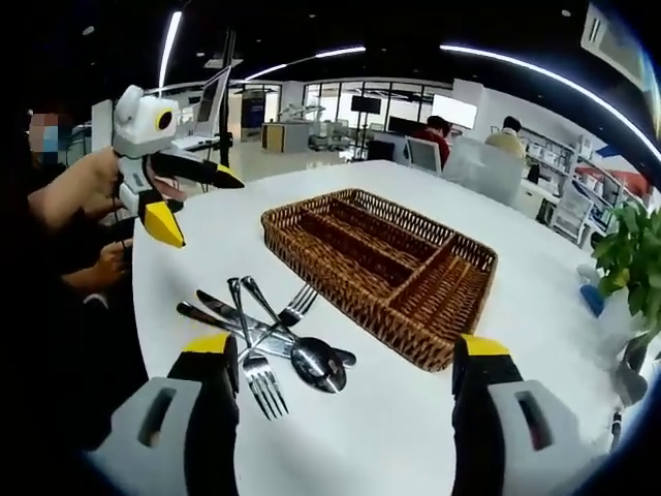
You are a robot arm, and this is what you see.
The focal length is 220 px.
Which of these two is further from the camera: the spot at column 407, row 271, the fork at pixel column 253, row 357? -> The spot at column 407, row 271
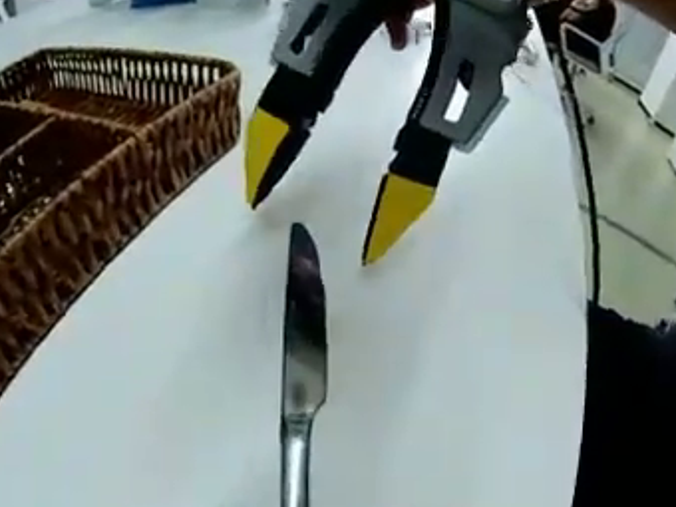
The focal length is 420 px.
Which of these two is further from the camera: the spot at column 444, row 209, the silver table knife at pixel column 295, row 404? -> The spot at column 444, row 209
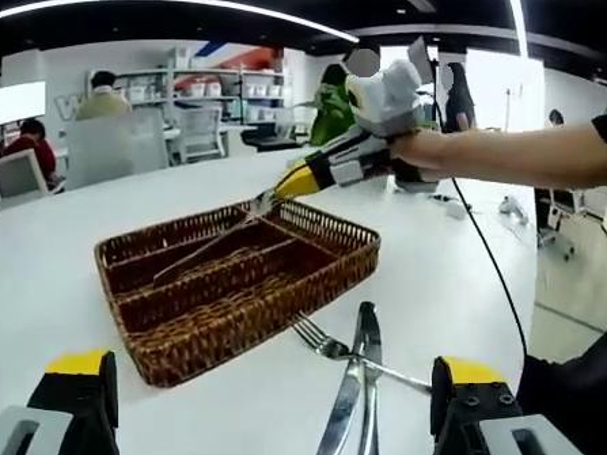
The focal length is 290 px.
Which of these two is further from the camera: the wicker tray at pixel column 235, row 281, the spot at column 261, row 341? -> The wicker tray at pixel column 235, row 281
